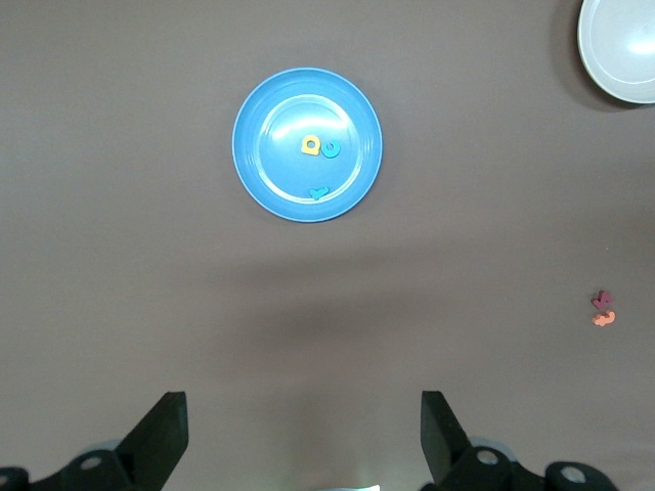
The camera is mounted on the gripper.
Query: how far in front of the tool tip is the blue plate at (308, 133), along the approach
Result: around 0.385 meters
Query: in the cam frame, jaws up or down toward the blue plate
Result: up
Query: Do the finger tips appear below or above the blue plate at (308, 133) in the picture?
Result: below
